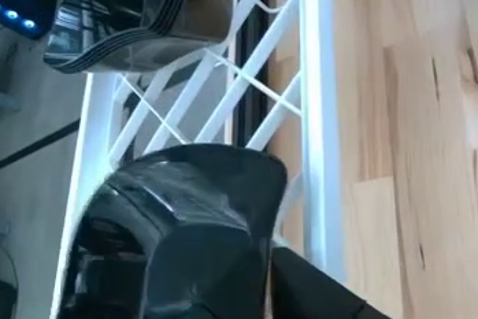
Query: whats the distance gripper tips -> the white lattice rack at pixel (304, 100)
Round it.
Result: 5 cm from the fingertips.
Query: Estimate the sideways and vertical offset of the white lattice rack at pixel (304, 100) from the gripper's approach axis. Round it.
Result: It's 1 cm right and 4 cm up in the gripper's frame.
